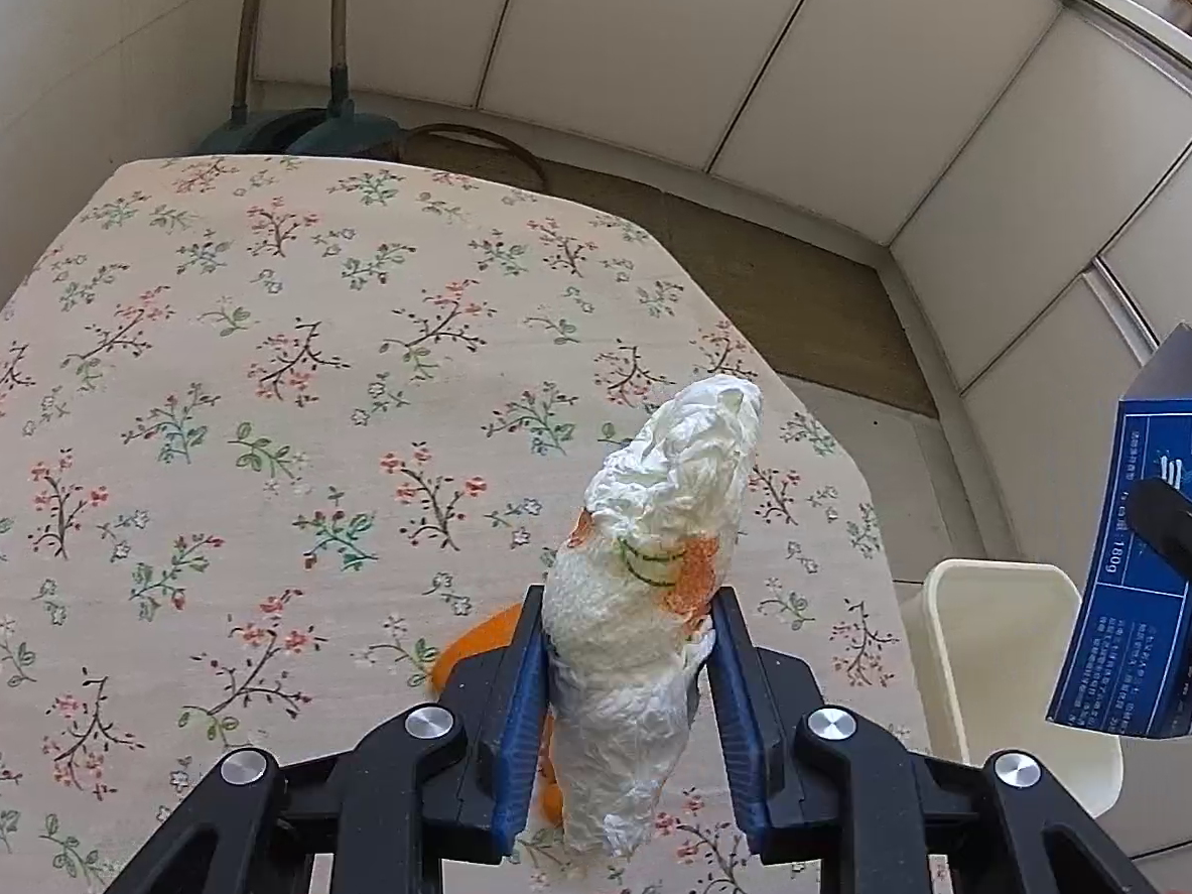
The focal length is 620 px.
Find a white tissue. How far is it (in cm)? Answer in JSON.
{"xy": [626, 658], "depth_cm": 10.0}
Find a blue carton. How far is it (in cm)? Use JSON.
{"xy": [1147, 662], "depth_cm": 13.0}
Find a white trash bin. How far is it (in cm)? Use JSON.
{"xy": [989, 626], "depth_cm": 50.9}
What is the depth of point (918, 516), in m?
0.84
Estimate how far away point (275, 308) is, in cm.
31.1
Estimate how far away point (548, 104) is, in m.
0.88
